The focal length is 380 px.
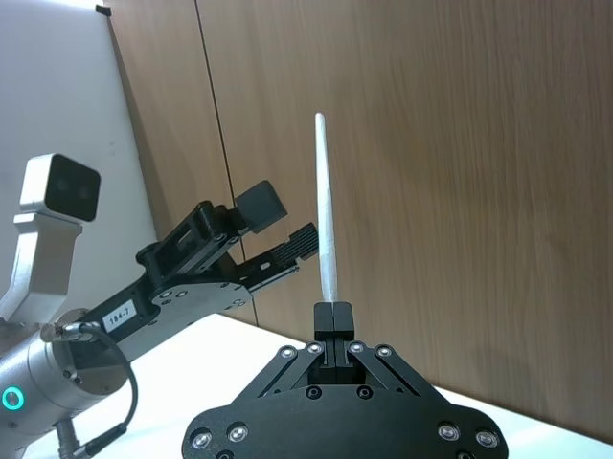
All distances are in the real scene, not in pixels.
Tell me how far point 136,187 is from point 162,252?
28.51 inches

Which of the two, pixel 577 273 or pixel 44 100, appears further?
pixel 44 100

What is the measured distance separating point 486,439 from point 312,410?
46 mm

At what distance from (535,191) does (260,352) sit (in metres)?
0.42

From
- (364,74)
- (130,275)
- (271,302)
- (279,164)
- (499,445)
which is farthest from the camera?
(130,275)

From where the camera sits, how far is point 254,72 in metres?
0.49

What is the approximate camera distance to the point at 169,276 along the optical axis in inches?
7.65

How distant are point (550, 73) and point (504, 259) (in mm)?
149

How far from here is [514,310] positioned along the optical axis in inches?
12.95

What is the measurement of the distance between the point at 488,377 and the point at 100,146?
31.68 inches

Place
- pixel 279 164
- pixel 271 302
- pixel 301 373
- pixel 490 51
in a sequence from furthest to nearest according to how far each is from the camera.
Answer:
1. pixel 271 302
2. pixel 279 164
3. pixel 490 51
4. pixel 301 373

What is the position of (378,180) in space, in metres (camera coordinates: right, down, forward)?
(0.078, -0.052, 0.396)

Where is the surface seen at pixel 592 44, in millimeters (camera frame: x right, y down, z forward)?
(189, -122, 245)

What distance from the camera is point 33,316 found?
262mm

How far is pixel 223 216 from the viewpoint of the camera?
18.8cm

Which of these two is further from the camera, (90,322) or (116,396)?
(116,396)

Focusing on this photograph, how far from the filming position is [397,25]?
336 mm

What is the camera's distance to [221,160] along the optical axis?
607mm

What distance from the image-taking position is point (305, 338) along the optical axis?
0.57 metres

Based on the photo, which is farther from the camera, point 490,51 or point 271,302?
point 271,302

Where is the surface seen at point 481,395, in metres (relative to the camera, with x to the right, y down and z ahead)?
(0.178, 0.167, 0.376)

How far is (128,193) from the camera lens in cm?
83.2

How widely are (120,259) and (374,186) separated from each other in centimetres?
65.1
